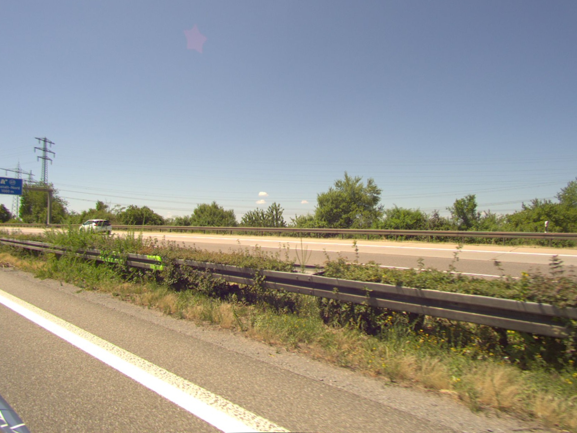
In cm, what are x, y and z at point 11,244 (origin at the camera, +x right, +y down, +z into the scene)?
(-1209, 117, 1526)

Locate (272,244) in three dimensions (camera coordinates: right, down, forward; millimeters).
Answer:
(-944, 1636, 21522)

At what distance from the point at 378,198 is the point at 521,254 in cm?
1591

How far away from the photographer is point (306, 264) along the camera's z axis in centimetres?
1221

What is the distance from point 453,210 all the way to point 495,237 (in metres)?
3.44

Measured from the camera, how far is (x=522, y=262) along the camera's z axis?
12.4 m

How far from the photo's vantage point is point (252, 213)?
121 ft

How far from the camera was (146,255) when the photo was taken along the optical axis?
7861 mm

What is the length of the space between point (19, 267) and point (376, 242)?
60.4ft

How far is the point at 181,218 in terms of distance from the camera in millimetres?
44494

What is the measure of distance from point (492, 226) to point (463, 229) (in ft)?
5.54

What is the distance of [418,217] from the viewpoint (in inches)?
1028

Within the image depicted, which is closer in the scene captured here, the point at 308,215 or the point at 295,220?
the point at 308,215

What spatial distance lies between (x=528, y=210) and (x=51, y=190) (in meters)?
73.1

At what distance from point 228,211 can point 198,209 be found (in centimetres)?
374

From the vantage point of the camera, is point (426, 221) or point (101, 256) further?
point (426, 221)

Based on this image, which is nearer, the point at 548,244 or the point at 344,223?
the point at 548,244

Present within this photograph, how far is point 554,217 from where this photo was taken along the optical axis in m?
33.9

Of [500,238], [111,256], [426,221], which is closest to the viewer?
[111,256]

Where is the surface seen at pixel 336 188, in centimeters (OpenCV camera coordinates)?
(434, -249, 3263)

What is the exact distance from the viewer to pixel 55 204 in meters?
73.8

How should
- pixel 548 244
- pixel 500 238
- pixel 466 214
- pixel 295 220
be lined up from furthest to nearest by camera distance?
pixel 295 220 → pixel 466 214 → pixel 500 238 → pixel 548 244

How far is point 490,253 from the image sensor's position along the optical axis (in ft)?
51.5
